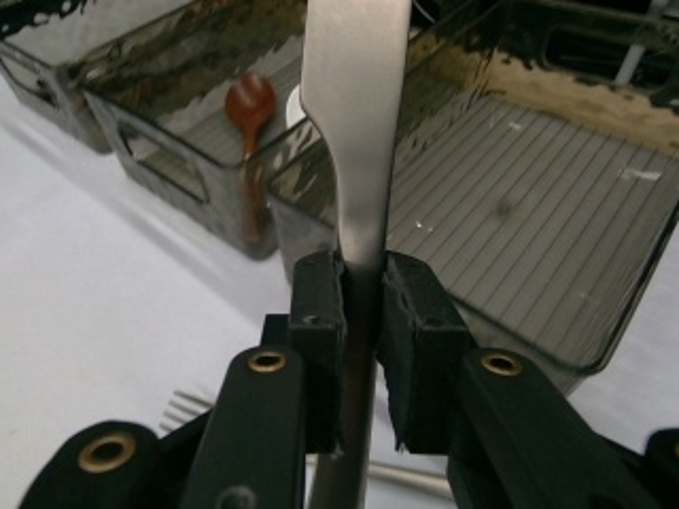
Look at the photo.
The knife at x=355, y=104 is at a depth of 9 centimeters.
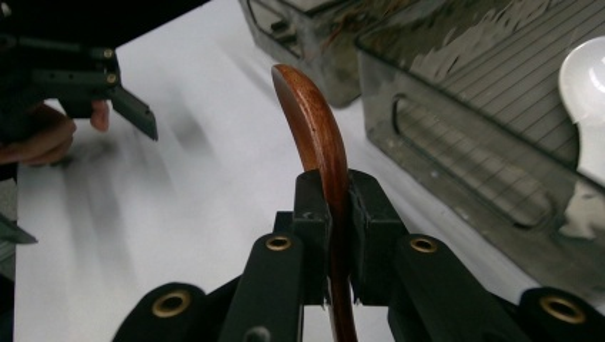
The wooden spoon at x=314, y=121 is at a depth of 8 centimeters.
